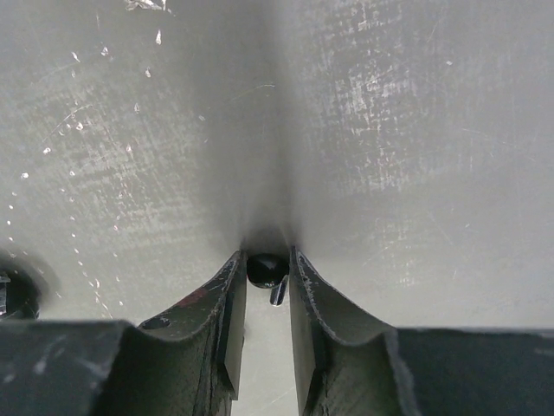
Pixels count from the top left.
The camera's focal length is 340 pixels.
Which is further into the scene, pixel column 479, row 48 or pixel column 111, row 197?
Pixel column 111, row 197 is further.
Which is further into the scene, pixel column 129, row 164 or pixel column 267, row 349?
Pixel column 267, row 349 is further.
Which is further into the scene, pixel column 350, row 97 or pixel column 130, row 246?
Pixel column 130, row 246 is further.
Range to pixel column 477, row 307?
Looks like 7 inches.
What is the distance between pixel column 267, row 349 and pixel column 111, row 197, measured point to point?
Somewhere around 4 inches.
distance from pixel column 479, row 48 to pixel column 129, row 164?
They're about 5 inches apart.
